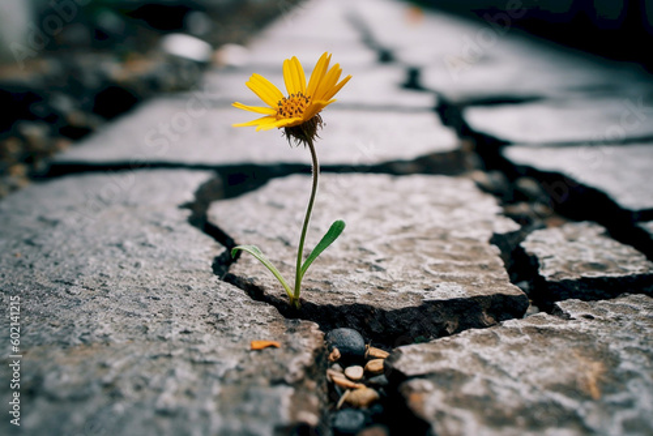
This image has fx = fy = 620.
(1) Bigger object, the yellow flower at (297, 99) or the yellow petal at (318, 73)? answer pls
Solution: The yellow flower.
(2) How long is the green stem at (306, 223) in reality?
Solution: 2.3 in.
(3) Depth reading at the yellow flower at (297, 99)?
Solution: 8.7 in.
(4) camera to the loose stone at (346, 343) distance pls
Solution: 8.8 in.
